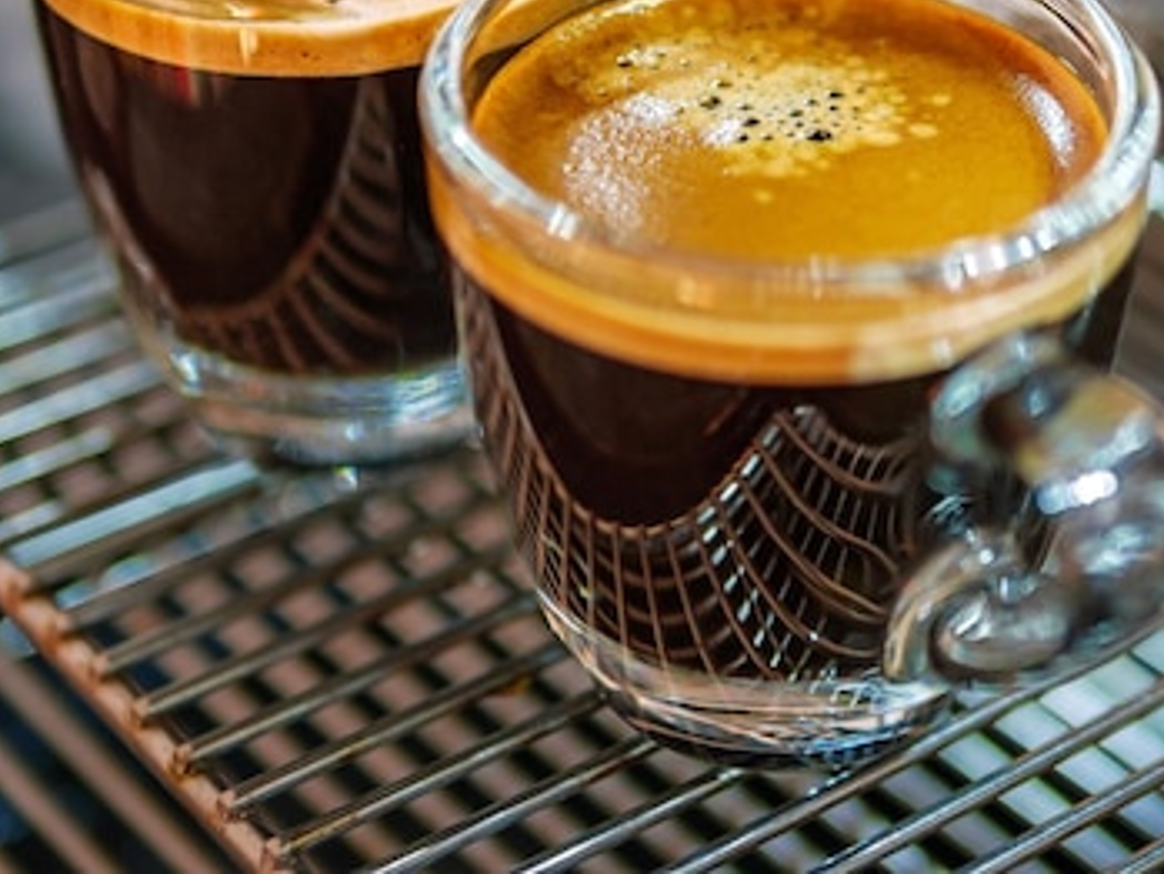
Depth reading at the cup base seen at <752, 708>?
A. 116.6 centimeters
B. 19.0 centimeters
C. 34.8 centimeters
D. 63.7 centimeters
C. 34.8 centimeters
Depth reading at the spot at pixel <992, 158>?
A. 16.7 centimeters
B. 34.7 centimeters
B. 34.7 centimeters
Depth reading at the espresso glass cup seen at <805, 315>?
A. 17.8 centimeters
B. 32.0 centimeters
B. 32.0 centimeters
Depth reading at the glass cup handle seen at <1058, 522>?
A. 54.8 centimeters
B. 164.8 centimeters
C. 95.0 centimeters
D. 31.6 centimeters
D. 31.6 centimeters
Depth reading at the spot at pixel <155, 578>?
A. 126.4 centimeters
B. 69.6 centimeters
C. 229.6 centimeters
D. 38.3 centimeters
D. 38.3 centimeters
